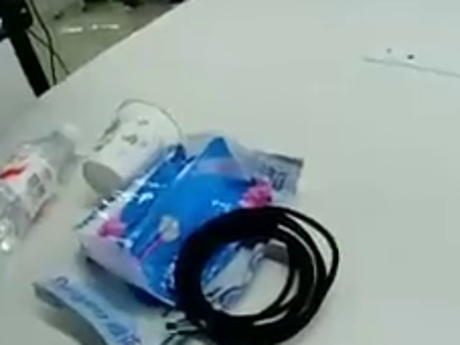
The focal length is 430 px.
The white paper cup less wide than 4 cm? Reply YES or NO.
NO
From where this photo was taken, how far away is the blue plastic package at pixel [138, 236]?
about 29.4 cm
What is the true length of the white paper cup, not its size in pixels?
about 9.3 cm
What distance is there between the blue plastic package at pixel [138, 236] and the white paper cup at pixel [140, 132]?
about 12.2 cm
